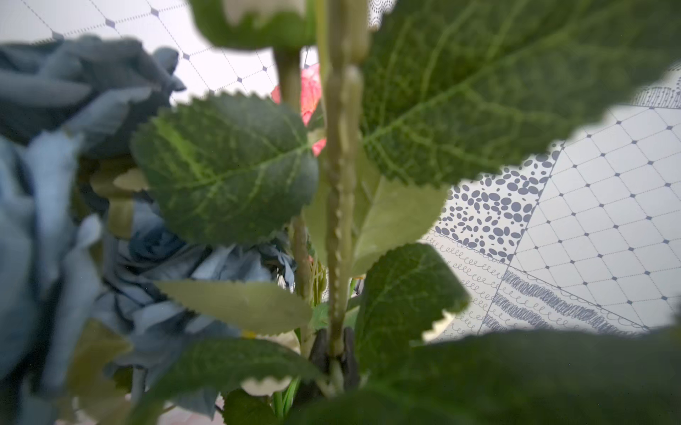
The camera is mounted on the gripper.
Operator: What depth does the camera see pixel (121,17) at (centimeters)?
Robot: Around 24.2 centimeters.
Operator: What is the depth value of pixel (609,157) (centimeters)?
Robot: Estimated at 44.0 centimeters.
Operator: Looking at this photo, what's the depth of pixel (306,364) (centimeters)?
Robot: It's 7.3 centimeters away.
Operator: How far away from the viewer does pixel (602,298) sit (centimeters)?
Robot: Roughly 44.6 centimeters from the viewpoint.
